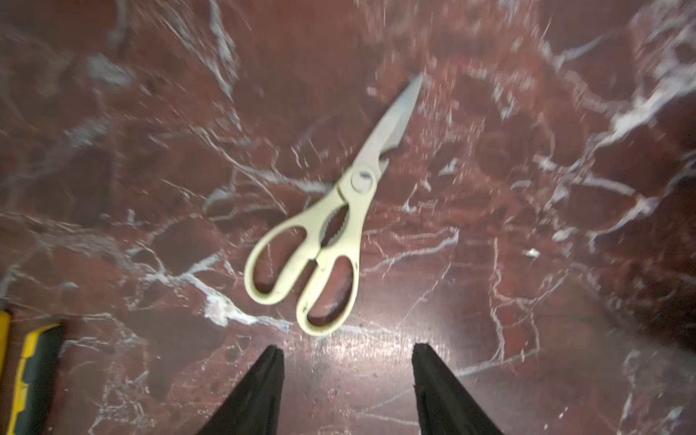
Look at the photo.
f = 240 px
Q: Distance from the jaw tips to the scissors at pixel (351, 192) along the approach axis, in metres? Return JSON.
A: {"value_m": 0.103}
